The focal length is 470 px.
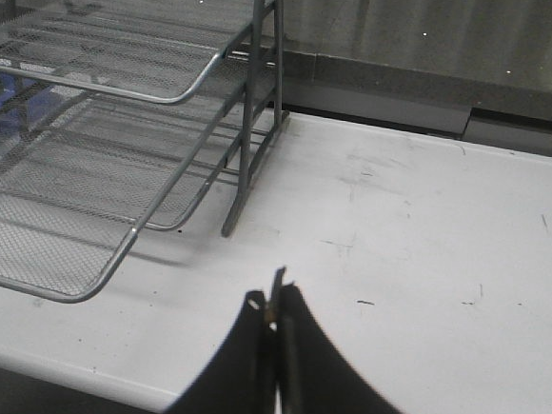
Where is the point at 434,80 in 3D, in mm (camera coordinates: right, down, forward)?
(215, -172, 641)

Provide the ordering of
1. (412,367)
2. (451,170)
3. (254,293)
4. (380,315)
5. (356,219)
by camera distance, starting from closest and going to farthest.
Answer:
1. (254,293)
2. (412,367)
3. (380,315)
4. (356,219)
5. (451,170)

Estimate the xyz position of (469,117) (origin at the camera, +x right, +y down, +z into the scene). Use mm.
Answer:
(273, -126, 669)

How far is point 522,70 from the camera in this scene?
0.67 metres

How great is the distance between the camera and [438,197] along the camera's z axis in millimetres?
580

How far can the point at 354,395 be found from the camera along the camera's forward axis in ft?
0.23

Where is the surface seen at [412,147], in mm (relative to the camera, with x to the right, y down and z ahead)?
(193, -83, 666)

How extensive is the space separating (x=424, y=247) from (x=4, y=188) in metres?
0.44

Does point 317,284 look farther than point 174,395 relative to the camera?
Yes

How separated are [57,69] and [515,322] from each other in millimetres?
467

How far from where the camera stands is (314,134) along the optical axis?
2.200 ft

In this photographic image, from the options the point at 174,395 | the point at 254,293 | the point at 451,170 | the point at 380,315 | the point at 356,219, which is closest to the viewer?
the point at 254,293

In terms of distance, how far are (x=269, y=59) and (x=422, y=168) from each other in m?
0.25

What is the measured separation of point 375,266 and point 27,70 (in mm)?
370

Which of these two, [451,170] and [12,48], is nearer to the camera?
[12,48]

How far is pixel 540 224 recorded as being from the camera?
55.6 cm

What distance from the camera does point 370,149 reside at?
0.65 meters

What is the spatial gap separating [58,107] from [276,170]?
0.29m

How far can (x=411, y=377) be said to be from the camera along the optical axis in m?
0.38

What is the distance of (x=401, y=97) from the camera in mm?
668

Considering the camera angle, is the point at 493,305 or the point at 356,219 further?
the point at 356,219

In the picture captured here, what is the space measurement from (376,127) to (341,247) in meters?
0.28

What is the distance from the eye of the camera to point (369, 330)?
1.359ft
